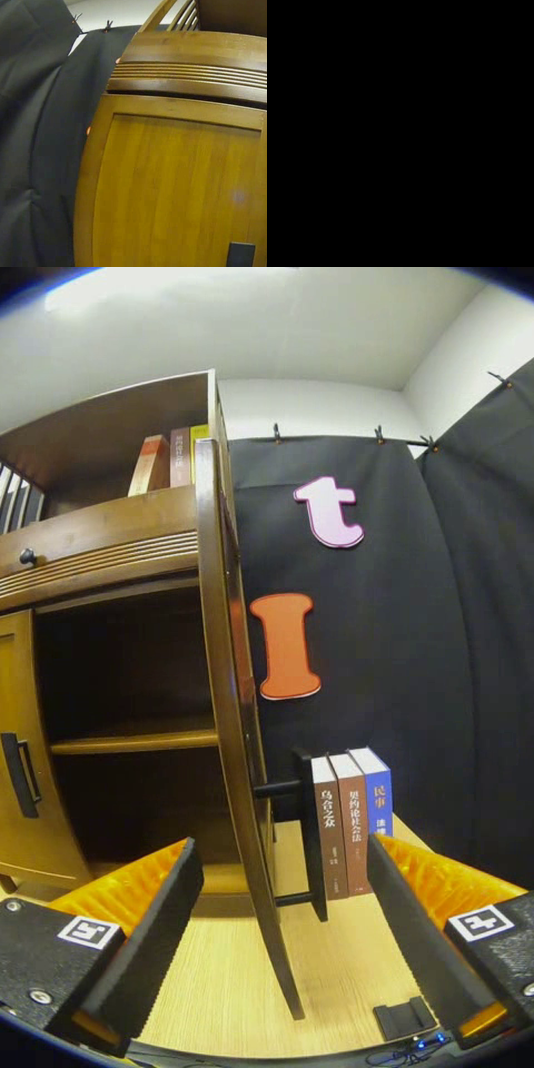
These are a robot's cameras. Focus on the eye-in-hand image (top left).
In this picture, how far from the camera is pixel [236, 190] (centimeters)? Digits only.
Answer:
24.4
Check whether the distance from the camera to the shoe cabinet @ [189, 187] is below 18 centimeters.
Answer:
no
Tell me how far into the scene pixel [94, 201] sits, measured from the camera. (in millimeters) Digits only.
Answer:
312
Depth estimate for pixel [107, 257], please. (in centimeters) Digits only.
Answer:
28.6
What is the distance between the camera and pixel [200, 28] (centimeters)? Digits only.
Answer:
79.7
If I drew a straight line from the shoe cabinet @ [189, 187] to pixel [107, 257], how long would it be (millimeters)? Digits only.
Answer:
175
